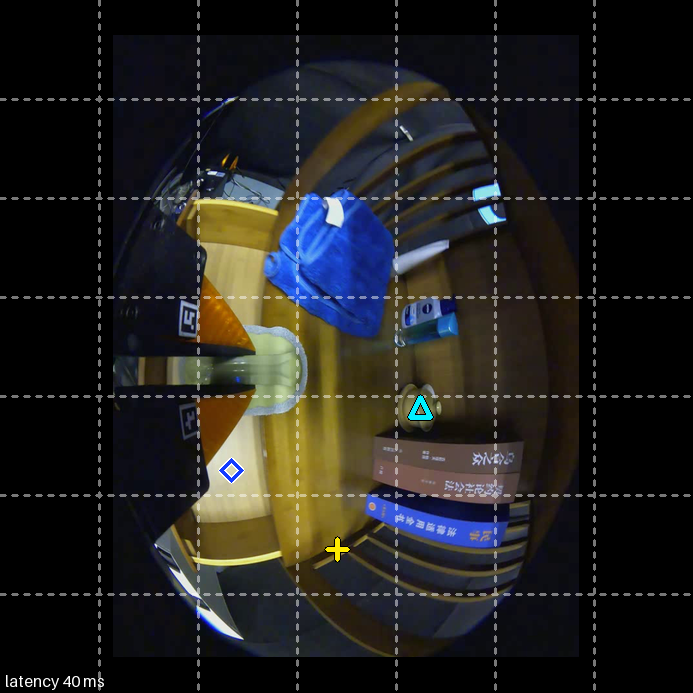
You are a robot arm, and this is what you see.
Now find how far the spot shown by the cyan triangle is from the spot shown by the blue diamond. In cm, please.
Taking depth into account, the spot shown by the blue diamond and the spot shown by the cyan triangle are 36.0 cm apart.
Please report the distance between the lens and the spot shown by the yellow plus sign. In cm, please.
The spot shown by the yellow plus sign is at a depth of 20.1 cm.
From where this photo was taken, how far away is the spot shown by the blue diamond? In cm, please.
The camera's distance to the spot shown by the blue diamond comes out to 23.5 cm.
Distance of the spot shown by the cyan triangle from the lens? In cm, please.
Measured from the camera, the spot shown by the cyan triangle is 31.6 cm away.
